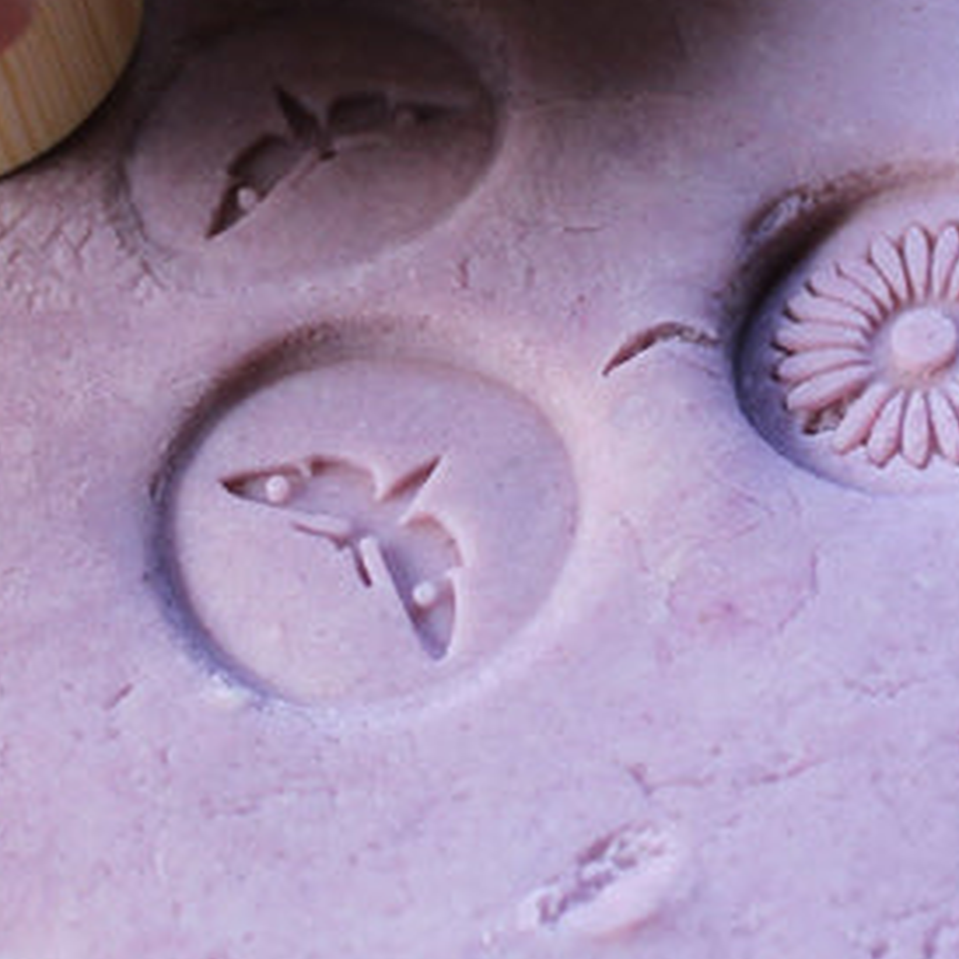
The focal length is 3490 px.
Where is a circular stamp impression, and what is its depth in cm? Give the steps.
Position in the image: (365, 526)
Edge pixels: (162, 568), (572, 481)
Apparent span = sqrt((572 - 162)**2 + (568 - 481)**2) = 419 px
True span ~ 3.9 cm
Distance from the camera = focal length * true span / apparent span = 3490 * 3.9 / 419 = 32.5 cm
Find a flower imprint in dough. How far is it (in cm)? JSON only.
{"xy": [929, 344], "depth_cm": 33.3}
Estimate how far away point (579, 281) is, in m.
0.34
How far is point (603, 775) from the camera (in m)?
0.31
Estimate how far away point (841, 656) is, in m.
0.31
